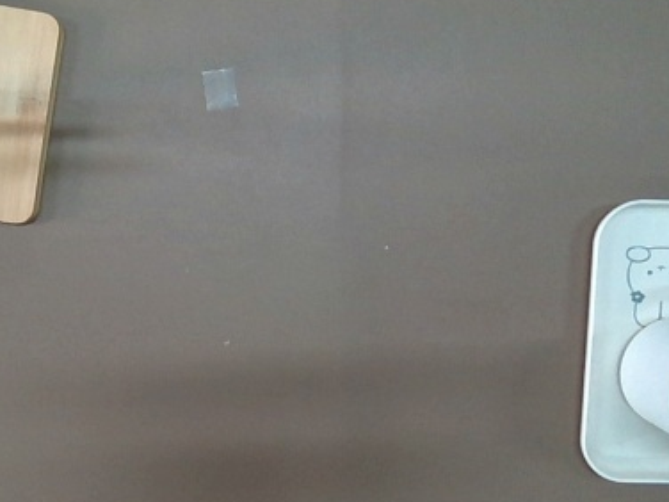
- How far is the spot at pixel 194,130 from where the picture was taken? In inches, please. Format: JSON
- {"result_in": 20.7}
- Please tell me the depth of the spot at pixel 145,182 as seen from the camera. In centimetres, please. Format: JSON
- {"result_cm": 52.4}
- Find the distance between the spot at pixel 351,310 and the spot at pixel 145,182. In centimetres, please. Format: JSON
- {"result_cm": 18.8}
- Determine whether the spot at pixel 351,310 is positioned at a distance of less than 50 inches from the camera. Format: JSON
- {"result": true}
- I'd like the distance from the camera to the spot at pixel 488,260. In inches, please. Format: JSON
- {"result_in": 21.5}
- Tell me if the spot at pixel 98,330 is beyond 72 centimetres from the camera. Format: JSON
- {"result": false}
